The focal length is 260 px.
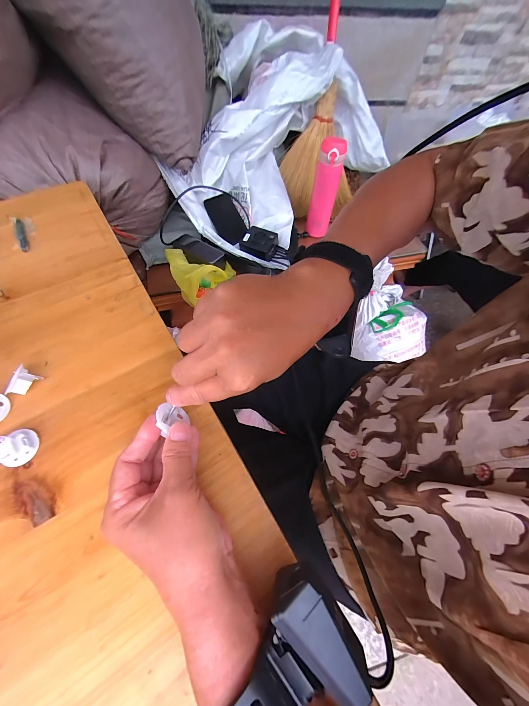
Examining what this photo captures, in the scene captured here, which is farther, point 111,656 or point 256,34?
point 256,34

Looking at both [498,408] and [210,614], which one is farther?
[498,408]

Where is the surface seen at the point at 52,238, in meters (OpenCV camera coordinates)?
(-0.314, -0.170, 0.393)

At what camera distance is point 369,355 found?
830 millimetres

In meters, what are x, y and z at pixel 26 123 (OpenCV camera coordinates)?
(-0.428, -0.411, 0.475)

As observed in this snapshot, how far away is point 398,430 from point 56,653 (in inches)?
13.76

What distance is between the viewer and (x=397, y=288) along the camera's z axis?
0.810 m

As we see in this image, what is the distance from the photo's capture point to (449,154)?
0.242 metres

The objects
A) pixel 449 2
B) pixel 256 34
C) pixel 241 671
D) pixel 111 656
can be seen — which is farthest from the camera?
pixel 449 2

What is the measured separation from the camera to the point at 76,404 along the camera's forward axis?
276 millimetres

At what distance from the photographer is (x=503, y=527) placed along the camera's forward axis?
16.4 cm

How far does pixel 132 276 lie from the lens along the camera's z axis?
36.7 centimetres

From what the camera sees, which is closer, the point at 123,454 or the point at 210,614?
the point at 210,614

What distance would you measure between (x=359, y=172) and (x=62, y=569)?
47.15 inches

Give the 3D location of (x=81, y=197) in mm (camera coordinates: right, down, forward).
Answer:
(-310, -263, 448)

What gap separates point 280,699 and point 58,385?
12.17 inches

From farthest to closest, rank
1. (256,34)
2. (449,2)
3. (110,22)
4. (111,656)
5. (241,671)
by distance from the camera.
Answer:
1. (449,2)
2. (256,34)
3. (110,22)
4. (111,656)
5. (241,671)

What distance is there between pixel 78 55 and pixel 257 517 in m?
0.788

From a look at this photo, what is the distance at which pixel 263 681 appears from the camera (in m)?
0.141

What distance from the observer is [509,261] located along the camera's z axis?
255mm

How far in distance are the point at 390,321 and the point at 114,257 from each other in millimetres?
755

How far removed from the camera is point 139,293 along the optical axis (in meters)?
0.348

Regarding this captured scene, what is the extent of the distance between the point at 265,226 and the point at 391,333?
1.618ft
